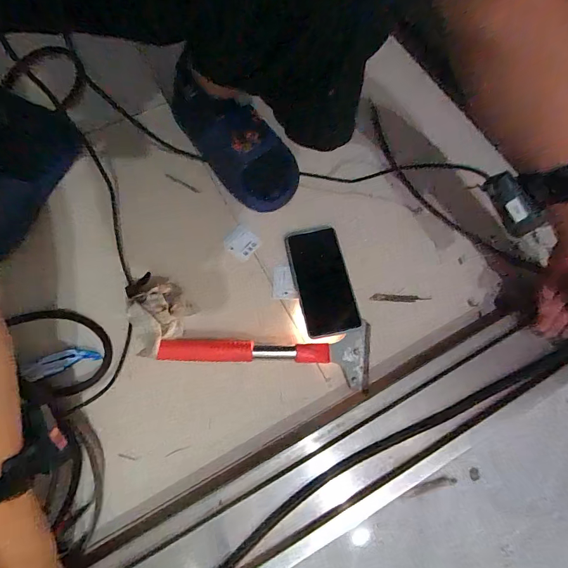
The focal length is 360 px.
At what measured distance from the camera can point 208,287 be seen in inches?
21.90

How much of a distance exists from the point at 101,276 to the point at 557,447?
673mm

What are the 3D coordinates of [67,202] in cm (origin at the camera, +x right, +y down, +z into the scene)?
(-35.9, -13.5, 60.4)

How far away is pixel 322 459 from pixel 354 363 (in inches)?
5.13

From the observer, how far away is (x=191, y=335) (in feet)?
1.705

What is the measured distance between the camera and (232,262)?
0.570 meters

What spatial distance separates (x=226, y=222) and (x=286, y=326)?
199mm

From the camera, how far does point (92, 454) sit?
1.492ft

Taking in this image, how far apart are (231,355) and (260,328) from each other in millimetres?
64

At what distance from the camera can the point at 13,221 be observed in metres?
0.570

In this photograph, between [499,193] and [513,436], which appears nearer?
[499,193]

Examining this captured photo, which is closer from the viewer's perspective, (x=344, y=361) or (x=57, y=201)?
(x=344, y=361)

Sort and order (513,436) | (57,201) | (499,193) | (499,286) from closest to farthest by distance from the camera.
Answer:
(499,193) < (513,436) < (499,286) < (57,201)

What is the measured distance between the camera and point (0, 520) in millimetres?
318

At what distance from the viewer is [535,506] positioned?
1.439 ft

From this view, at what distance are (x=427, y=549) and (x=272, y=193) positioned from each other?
521 mm

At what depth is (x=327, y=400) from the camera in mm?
487

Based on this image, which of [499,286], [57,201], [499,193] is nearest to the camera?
[499,193]

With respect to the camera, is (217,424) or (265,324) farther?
(265,324)

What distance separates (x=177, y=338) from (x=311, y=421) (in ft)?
0.704

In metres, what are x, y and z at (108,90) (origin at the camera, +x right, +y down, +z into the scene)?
(-0.319, -0.351, 0.662)

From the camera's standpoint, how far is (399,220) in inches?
24.13

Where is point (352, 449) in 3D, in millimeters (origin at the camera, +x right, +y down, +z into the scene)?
(84, 204, 449)
